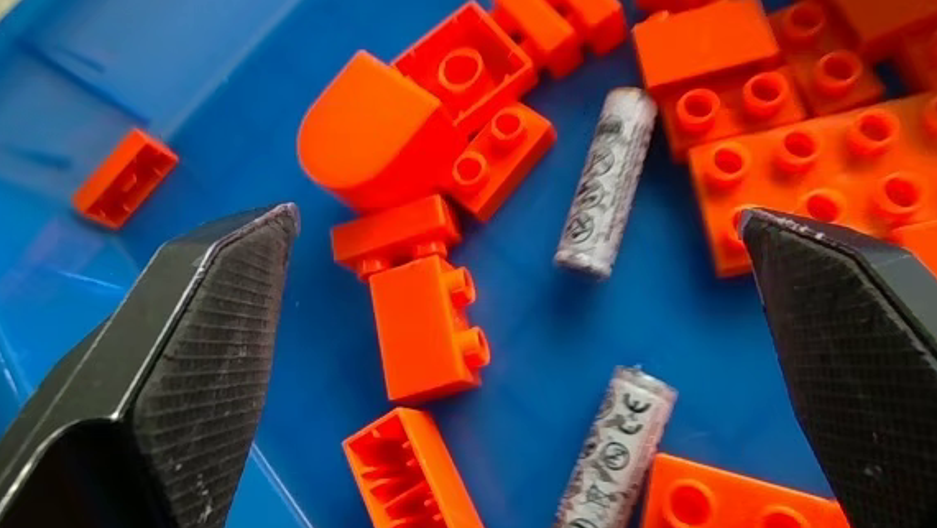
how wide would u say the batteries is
1.3 centimetres.
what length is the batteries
4.8 centimetres.
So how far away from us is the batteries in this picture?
15.3 centimetres.
